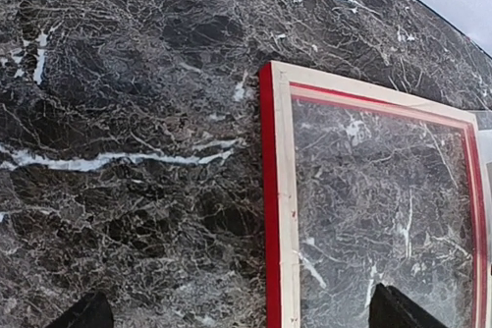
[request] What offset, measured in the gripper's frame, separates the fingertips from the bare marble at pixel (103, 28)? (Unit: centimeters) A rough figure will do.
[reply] 10 left; 7 up; 17 forward
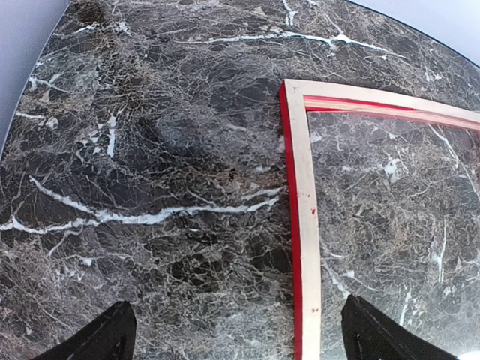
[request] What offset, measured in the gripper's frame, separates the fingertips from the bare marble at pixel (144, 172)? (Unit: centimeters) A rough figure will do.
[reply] 8 left; 1 up; 12 forward
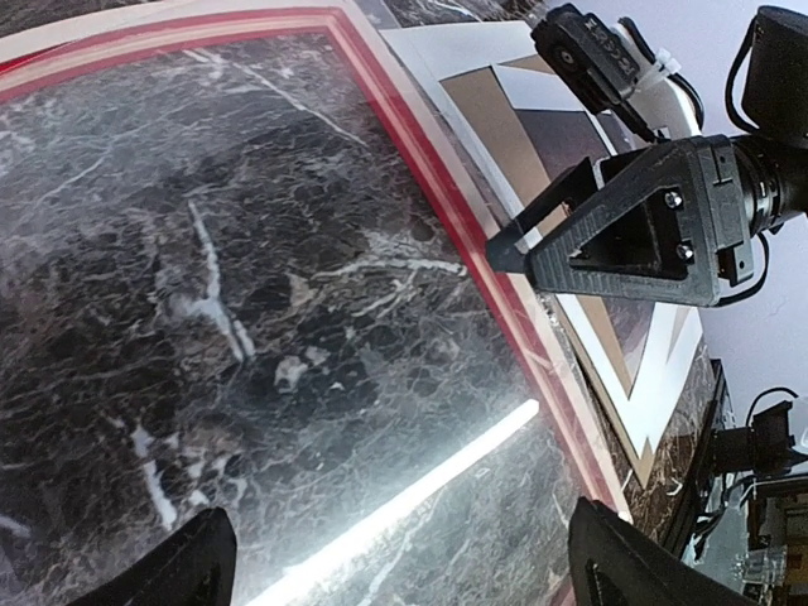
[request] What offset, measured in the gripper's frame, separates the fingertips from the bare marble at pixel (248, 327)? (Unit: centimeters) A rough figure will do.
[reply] 6 left; 1 up; 9 forward
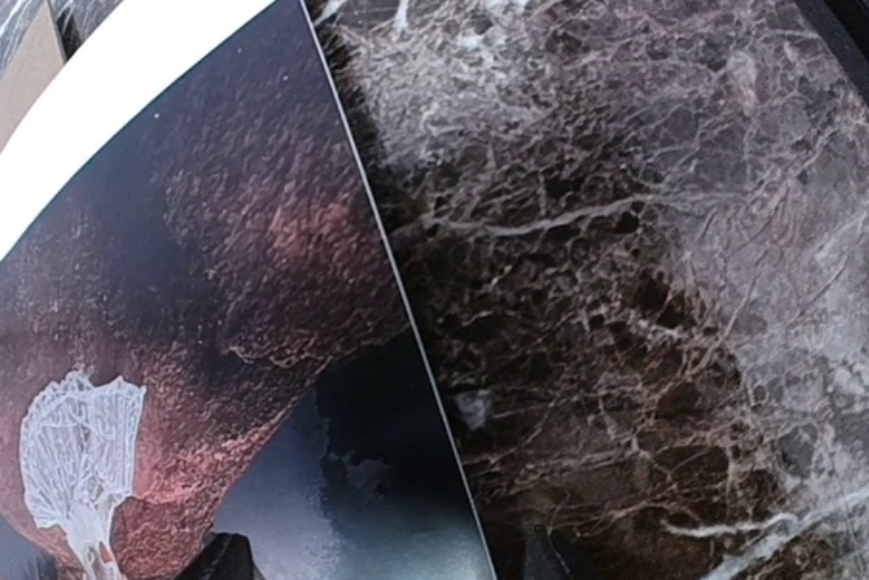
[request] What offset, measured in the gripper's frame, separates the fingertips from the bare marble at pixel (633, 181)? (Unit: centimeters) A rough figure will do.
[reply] 4 right; 7 up; 3 forward
